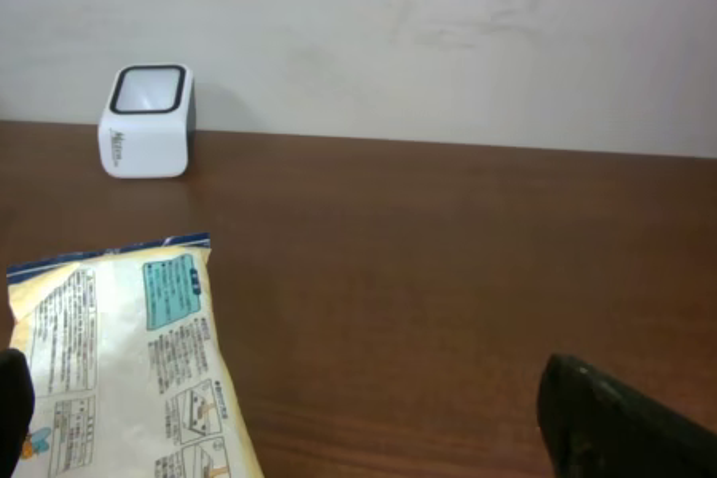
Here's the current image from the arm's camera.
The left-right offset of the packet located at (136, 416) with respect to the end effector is 7.3 centimeters left.
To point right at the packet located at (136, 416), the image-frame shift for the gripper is down.
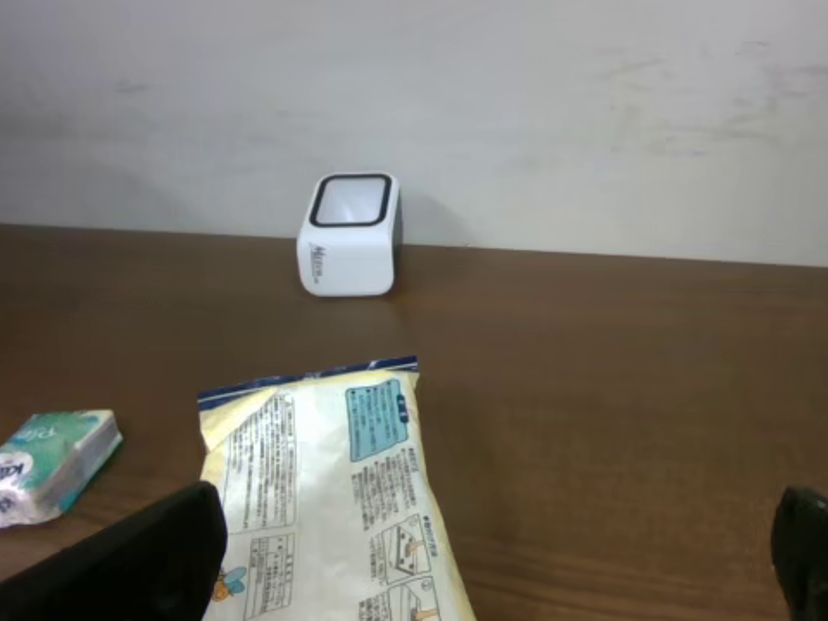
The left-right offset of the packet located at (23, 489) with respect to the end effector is 24.5 centimeters left.
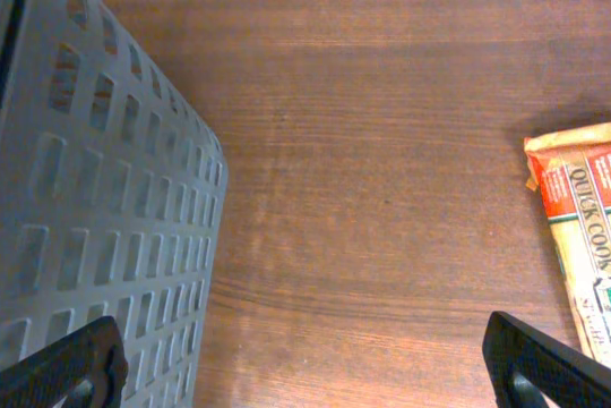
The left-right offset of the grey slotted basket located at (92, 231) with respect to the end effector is 10.1 centimeters left.
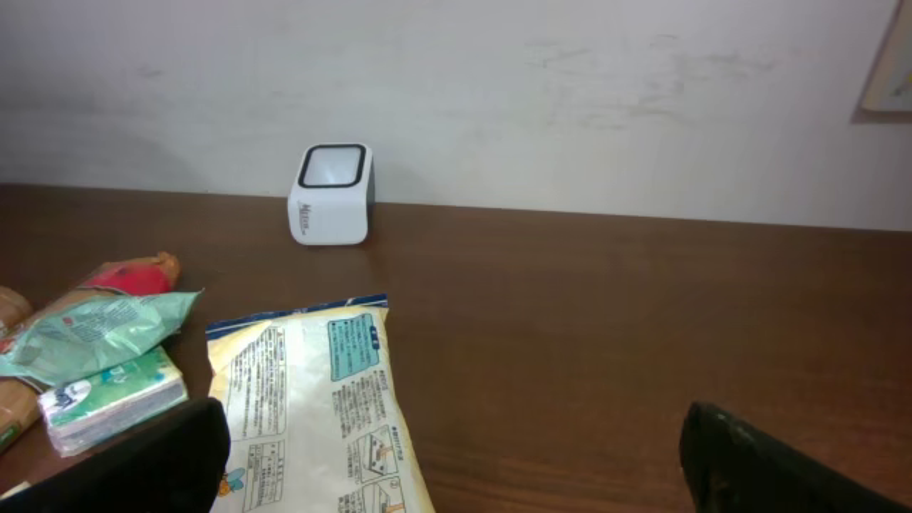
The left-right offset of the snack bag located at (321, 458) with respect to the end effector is 7.3 centimeters left.
